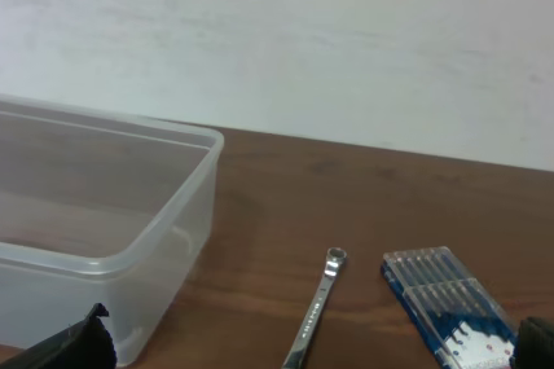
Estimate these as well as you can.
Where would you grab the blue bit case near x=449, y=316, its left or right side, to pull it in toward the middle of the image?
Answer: Left.
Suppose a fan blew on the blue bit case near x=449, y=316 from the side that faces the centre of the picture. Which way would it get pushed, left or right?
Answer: Right.
